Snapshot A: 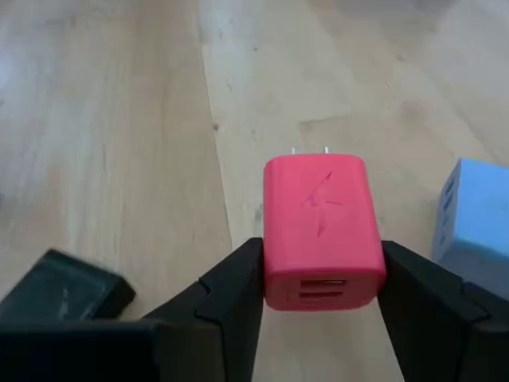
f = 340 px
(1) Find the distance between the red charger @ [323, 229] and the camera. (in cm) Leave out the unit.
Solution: 8.5
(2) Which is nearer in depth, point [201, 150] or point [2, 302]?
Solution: point [2, 302]
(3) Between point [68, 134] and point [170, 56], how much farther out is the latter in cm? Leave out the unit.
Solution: 4.7
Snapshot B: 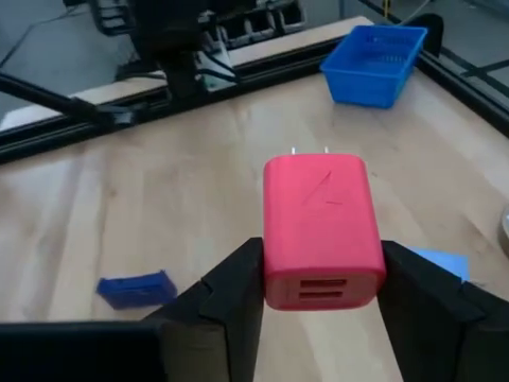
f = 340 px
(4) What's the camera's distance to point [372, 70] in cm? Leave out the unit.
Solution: 52.4
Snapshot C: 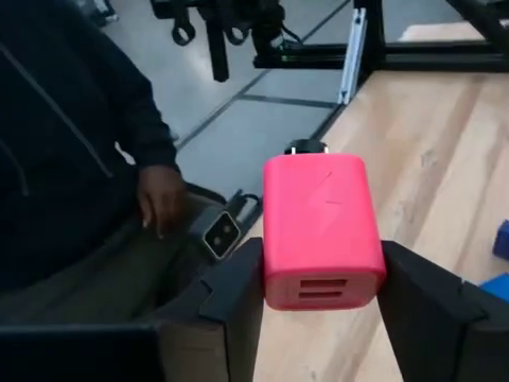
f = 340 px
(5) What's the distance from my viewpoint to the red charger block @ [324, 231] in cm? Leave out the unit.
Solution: 8.5
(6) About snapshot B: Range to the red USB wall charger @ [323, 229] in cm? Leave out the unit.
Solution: 8.7
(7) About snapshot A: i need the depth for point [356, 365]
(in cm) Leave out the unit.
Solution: 11.3
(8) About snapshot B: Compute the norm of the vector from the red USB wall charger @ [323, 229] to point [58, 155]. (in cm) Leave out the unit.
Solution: 57.2
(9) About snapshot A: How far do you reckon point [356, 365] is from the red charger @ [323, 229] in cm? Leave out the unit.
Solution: 6.0
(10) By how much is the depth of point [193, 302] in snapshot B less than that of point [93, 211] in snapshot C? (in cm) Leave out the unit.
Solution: 41.2
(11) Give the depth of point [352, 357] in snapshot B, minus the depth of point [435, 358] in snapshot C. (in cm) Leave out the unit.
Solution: 19.3
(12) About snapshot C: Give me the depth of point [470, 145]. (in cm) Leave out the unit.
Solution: 39.5
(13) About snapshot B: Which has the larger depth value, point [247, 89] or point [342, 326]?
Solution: point [247, 89]
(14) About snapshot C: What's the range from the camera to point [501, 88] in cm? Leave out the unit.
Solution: 45.0
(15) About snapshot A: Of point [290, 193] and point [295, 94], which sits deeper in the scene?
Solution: point [295, 94]
